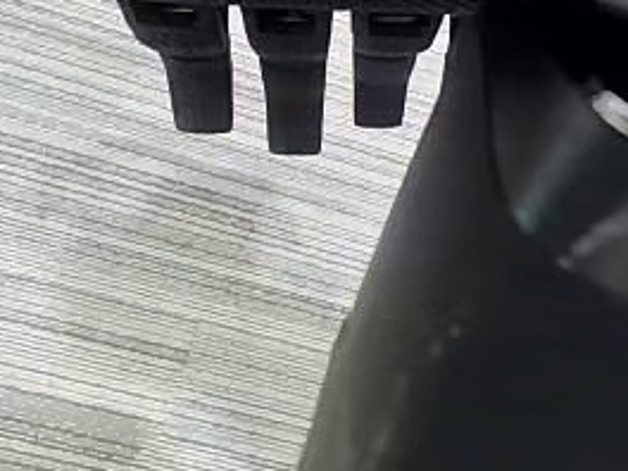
Camera-to-spot at <63, 231> range? Give it in inches. Number only.

23.5

Tell me how far it is between the spot at <329, 172> and the spot at <177, 148>. Give it in inches. Number only.

5.2

What's the depth of the spot at <55, 170> in this frame? Give it in inches. Number only.

23.7

Please report the distance between the lens and the spot at <108, 343>. Give it in inches. Number only.

23.1

does the camera sit more than 59 inches from the spot at <198, 279>

no

